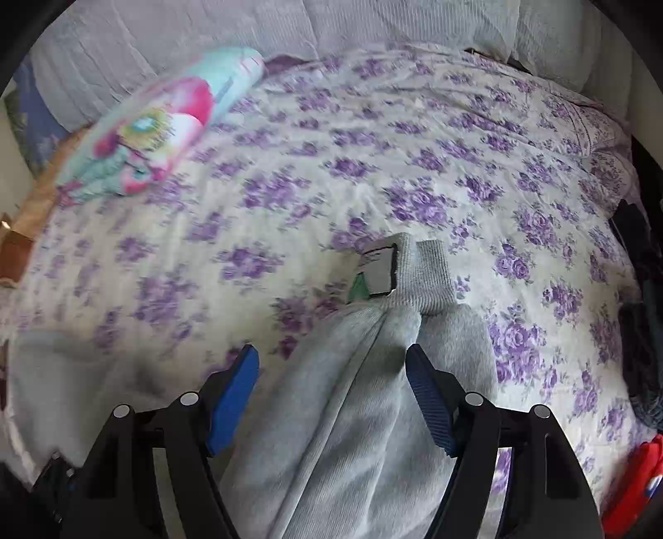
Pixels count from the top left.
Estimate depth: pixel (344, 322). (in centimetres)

13.9 centimetres.

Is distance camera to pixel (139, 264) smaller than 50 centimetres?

Yep.

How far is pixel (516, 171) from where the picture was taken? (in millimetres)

279 millimetres.

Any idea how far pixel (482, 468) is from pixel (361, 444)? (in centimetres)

7.0 centimetres.

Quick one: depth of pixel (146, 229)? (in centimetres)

24.4 centimetres.

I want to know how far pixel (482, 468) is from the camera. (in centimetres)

4.5 centimetres.

